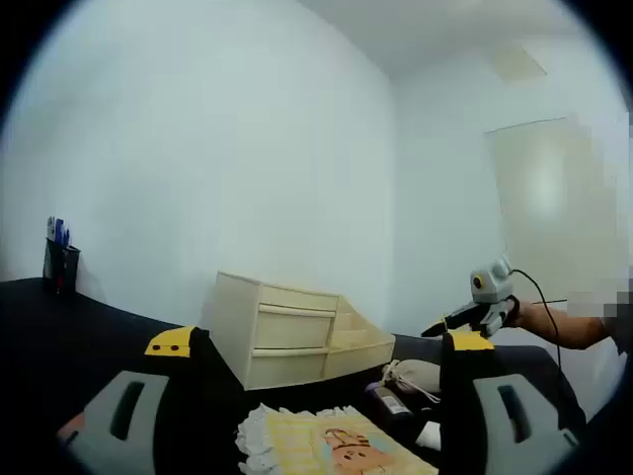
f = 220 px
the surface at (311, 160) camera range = 27.2 in
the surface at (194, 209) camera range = 17.4 in
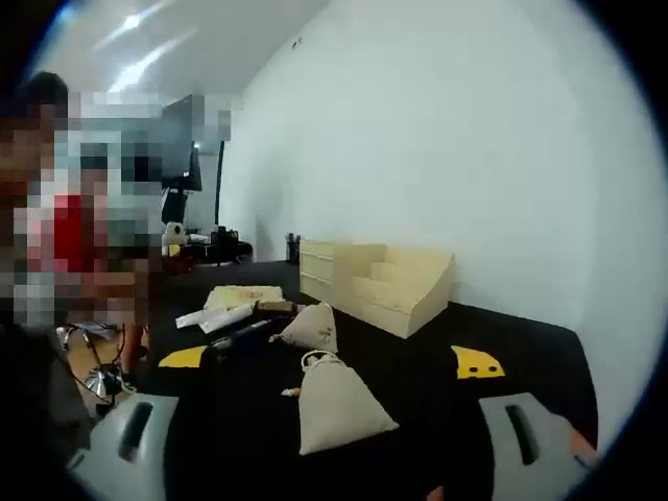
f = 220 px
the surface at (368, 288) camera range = 19.0 in
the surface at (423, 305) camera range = 15.9 in
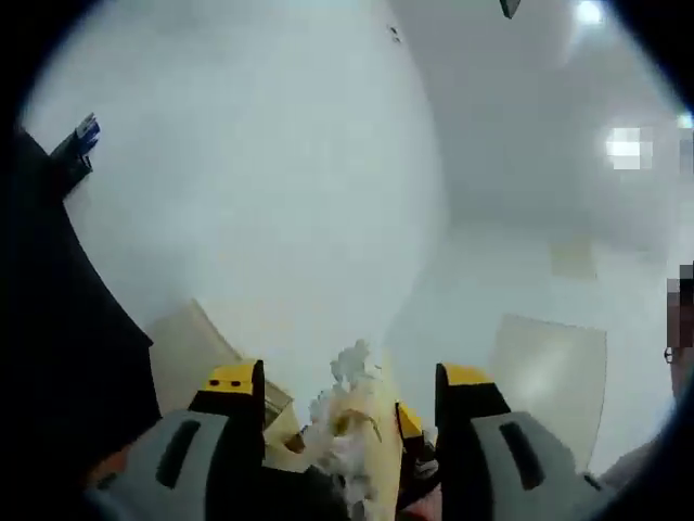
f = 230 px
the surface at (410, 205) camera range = 42.8 in
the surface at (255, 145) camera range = 18.3 in
